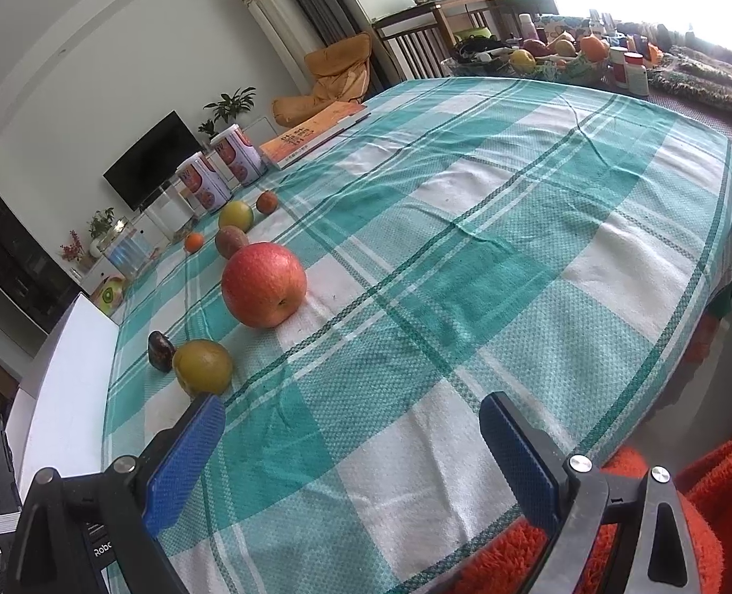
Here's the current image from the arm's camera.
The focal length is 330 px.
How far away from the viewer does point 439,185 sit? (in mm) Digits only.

296

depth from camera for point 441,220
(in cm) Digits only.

26

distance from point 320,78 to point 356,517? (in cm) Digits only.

260

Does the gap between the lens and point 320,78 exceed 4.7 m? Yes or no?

no

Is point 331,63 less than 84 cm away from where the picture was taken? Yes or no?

no

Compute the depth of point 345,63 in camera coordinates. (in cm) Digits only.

189

